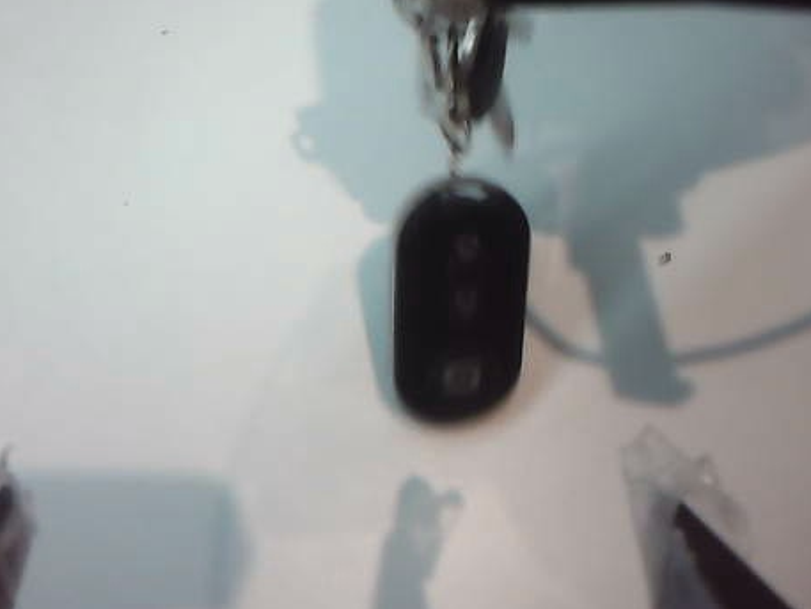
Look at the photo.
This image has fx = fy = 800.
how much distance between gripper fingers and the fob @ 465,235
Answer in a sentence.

Distance is 4.2 inches.

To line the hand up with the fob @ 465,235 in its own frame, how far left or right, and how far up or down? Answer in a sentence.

You'd move 0.9 inches to the right and 1.0 inches down.

